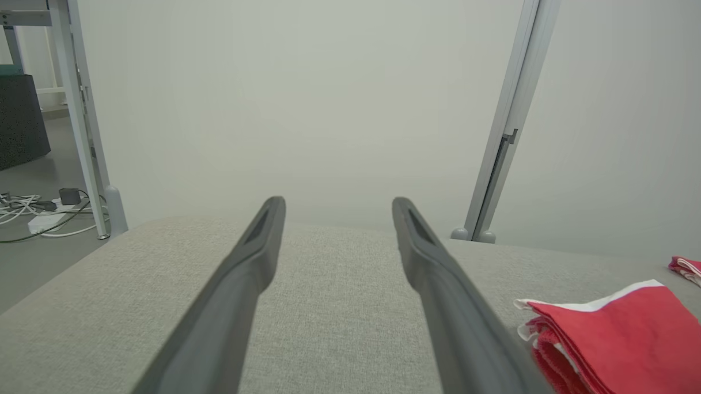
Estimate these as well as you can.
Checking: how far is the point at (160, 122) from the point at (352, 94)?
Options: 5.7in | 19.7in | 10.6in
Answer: 19.7in
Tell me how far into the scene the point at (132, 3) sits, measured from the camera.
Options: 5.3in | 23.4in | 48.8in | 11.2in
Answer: 23.4in
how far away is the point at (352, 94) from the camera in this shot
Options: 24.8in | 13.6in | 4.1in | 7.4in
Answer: 24.8in
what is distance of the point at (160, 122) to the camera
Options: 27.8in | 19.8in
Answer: 27.8in
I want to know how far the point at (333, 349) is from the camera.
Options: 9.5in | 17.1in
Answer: 9.5in
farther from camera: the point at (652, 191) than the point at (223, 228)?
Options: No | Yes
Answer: Yes
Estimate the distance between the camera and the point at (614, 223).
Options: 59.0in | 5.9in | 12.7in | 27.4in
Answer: 27.4in
